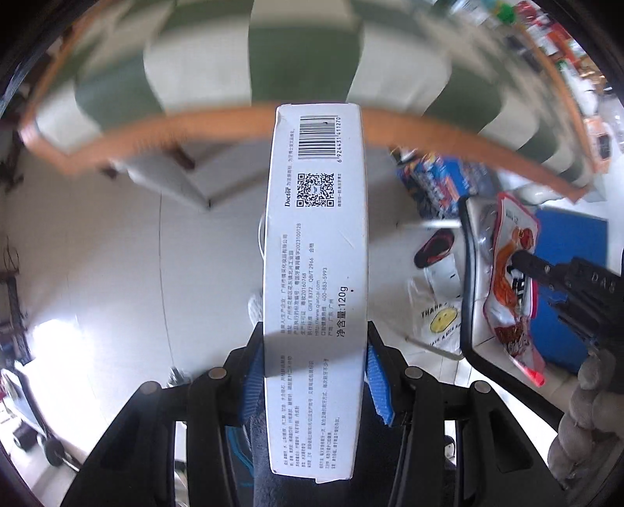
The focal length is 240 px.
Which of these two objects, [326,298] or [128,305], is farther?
[128,305]

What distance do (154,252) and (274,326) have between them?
2.814ft

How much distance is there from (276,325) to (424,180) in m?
0.802

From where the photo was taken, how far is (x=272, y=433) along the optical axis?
0.322ft

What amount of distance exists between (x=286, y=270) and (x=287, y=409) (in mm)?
67

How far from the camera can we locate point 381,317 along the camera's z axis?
922mm

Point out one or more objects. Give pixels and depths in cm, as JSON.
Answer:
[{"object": "long white toothpaste box", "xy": [316, 254], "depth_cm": 10.3}, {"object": "plastic bag", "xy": [441, 320], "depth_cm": 81.8}, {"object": "shoe", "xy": [433, 246], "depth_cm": 87.3}]

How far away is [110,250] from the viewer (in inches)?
28.19

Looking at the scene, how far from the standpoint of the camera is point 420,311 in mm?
848

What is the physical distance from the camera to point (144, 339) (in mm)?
750

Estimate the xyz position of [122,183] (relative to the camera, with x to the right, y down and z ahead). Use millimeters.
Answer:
(-760, -324, 713)

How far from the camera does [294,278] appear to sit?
104mm

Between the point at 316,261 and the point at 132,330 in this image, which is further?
the point at 132,330

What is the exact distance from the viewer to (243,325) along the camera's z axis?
81.0 centimetres

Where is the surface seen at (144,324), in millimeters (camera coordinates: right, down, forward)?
(-644, 236, 750)

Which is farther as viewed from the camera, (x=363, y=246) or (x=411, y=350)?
(x=411, y=350)

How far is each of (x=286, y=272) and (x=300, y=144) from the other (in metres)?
0.061

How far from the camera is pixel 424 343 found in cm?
85.8
